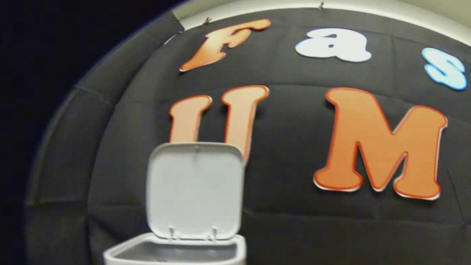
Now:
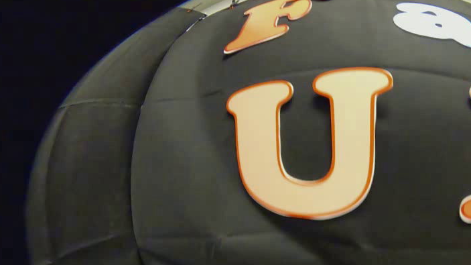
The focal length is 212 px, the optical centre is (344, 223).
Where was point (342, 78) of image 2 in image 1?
[239, 93]
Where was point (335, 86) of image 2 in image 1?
[234, 98]
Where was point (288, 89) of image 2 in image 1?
[208, 101]
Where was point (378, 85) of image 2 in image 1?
[258, 96]
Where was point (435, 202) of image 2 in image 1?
[292, 175]
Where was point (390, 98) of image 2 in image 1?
[268, 104]
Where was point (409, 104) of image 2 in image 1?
[282, 107]
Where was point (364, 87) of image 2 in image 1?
[249, 98]
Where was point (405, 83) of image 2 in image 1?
[281, 93]
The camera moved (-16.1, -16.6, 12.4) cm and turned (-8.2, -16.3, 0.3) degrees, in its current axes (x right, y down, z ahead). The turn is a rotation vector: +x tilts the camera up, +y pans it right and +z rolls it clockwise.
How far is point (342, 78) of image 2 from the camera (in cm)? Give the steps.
Match in image 1: (239, 93)
Lens distortion: too large to triangulate
Depth by eye: about 29.4 cm
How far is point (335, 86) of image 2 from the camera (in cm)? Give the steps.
Match in image 1: (234, 98)
Lens distortion: too large to triangulate
Depth by eye: about 30.4 cm
